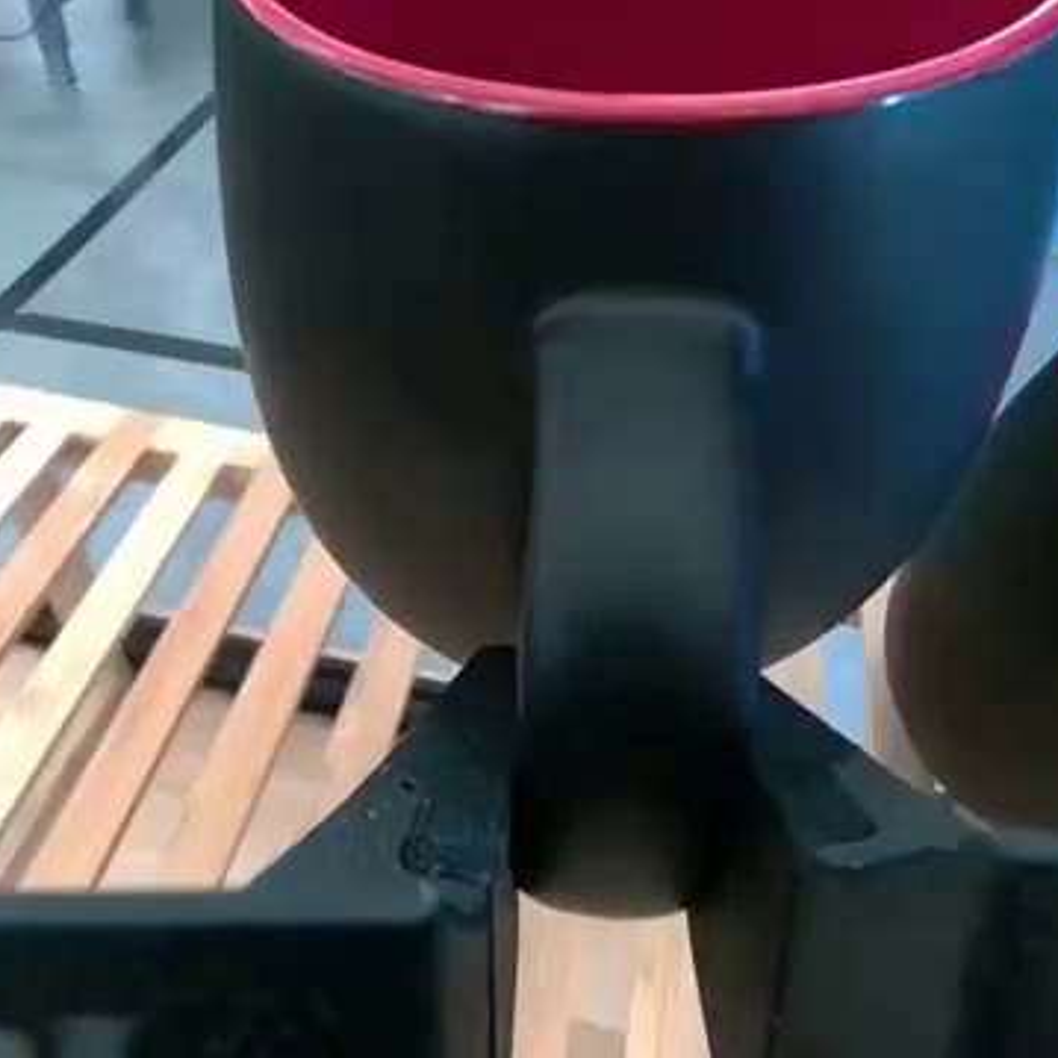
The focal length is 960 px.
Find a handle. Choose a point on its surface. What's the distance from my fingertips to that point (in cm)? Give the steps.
Where the fingertips would meet: at (582, 694), depth ≈ 10.9 cm
Handle: at (640, 649), depth ≈ 7.1 cm
Ahead = object depth - fingertip depth = 7.1 - 10.9 = -3.8 cm
Right of the fingertips ≈ 0.1 cm
Down from the fingertips ≈ -1.0 cm
Distance = sqrt(ahead^2 + right^2 + down^2) = sqrt((-3.8)^2 + 0.1^2 + (-1.0)^2) = 3.9 cm
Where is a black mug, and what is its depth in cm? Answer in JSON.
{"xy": [640, 231], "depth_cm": 7.6}
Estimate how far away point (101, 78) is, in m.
3.027
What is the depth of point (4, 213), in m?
2.422
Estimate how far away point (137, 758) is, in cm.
23.8
